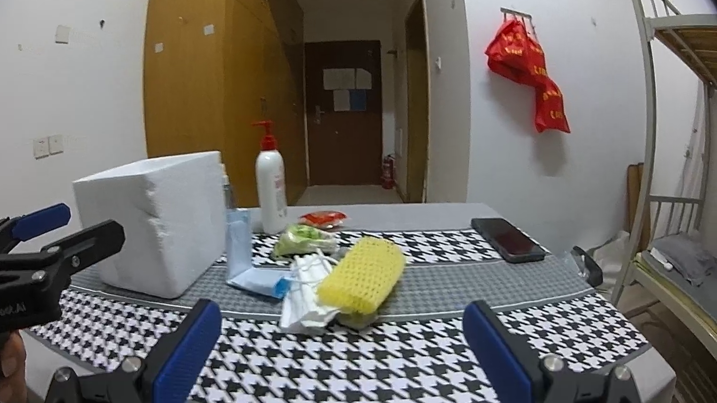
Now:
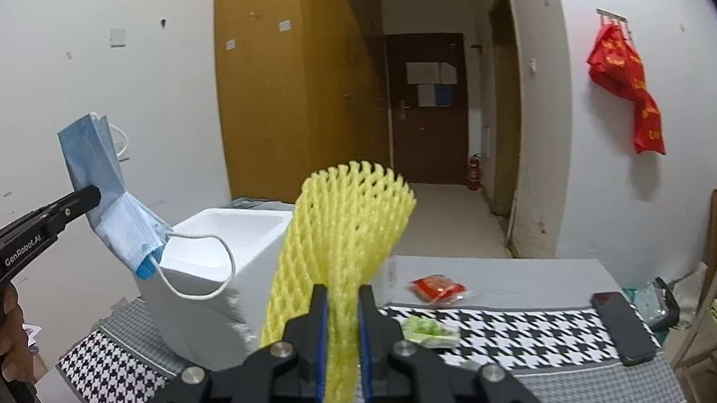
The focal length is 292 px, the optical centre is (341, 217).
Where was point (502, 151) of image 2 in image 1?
[413, 147]
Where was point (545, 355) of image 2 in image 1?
[421, 256]
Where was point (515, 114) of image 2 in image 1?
[426, 112]
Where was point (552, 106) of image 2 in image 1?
[454, 97]
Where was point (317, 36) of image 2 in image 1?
[237, 40]
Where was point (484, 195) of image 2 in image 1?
[398, 193]
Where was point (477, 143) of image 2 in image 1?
[390, 144]
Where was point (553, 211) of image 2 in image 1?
[457, 191]
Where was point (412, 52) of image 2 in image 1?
[329, 59]
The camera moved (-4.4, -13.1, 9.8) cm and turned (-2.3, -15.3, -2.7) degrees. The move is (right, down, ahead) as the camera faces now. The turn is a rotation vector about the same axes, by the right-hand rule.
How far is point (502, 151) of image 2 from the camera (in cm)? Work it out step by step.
In image 1: (413, 147)
Lens distortion: too large to triangulate
Depth ~ 243.6 cm
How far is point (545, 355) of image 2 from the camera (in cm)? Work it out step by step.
In image 1: (421, 256)
Lens distortion: too large to triangulate
Depth ~ 27.9 cm
